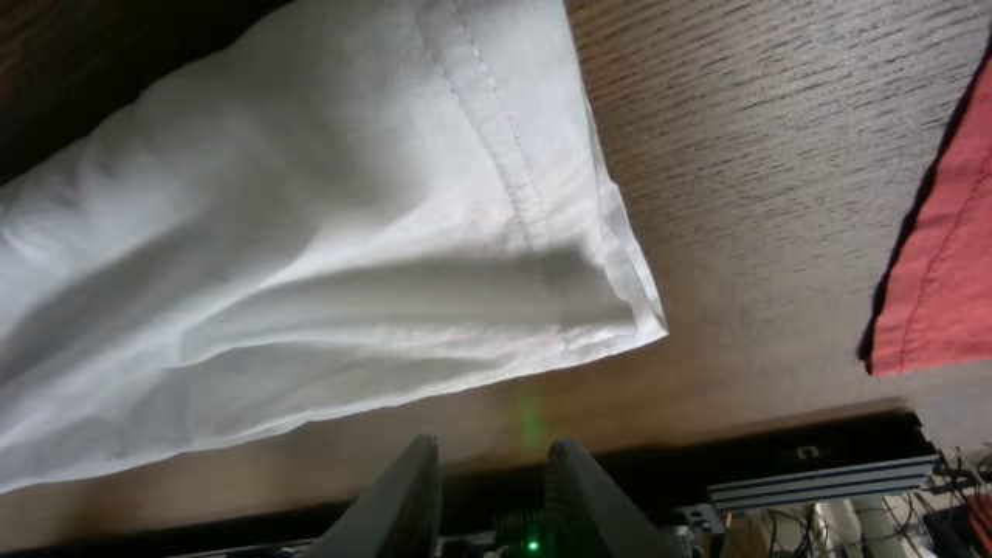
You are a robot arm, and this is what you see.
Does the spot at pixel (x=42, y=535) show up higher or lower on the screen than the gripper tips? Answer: lower
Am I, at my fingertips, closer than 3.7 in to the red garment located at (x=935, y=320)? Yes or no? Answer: no
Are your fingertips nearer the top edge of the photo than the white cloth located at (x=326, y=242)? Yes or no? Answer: no
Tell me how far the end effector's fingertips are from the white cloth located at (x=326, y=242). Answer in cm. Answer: roughly 6.9 cm
